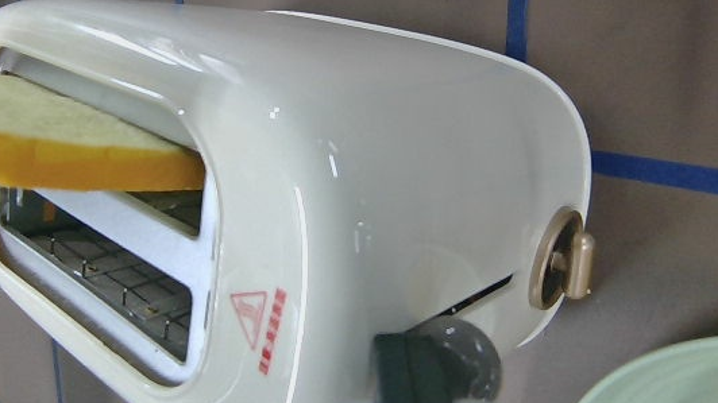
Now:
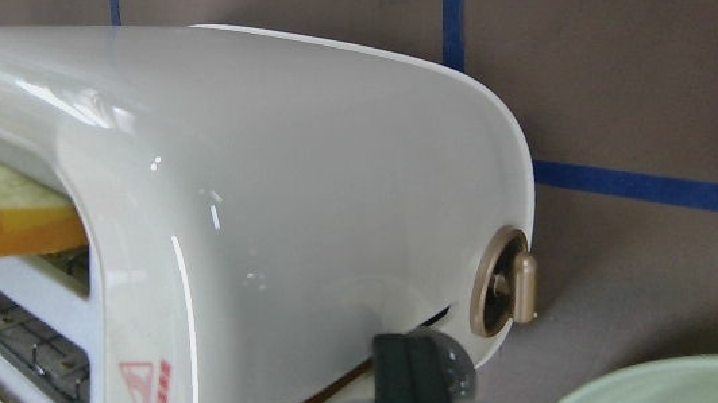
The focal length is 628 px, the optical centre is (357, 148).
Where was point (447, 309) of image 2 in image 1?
[509, 277]
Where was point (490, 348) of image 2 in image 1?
[540, 322]
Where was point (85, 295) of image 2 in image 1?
[194, 236]
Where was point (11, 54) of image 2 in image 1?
[132, 18]
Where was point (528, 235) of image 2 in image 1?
[583, 217]
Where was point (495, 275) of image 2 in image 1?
[554, 252]
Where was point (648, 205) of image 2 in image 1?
[699, 195]
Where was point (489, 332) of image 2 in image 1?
[545, 304]
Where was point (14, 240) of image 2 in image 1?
[134, 183]
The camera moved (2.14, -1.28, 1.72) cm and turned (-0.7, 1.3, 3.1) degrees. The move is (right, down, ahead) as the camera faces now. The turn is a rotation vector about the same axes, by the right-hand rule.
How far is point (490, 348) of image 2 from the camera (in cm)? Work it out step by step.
Same point in image 1: (540, 322)
Lens distortion: small
Without the rotation = (540, 322) rotated by (0.7, -1.3, -3.1) degrees = (533, 303)
Disparity in y = 303 − 348 = -45 px
Pixels from centre = 303 − 148 = 155 px
Depth = (focal length × move down − pixels from centre × move ahead) ÷ disparity = (628 × (-1.28) − 155 × 1.72) ÷ (-45) = (-803.84 − 266.6) ÷ (-45) = -1070.44 ÷ (-45) = 23.8 cm
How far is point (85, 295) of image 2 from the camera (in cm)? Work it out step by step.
Same point in image 1: (194, 236)
Lens distortion: small
Without the rotation = (194, 236) rotated by (0.7, -1.3, -3.1) degrees = (184, 238)
Disparity in x = 184 − 85 = 99 px
Pixels from centre = 184 − 357 = -173 px
Depth = (focal length × move right − pixels from centre × move ahead) ÷ disparity = (628 × 2.14 − (-173) × 1.72) ÷ 99 = (1343.92 − (-297.56)) ÷ 99 = 1641.48 ÷ 99 = 16.6 cm
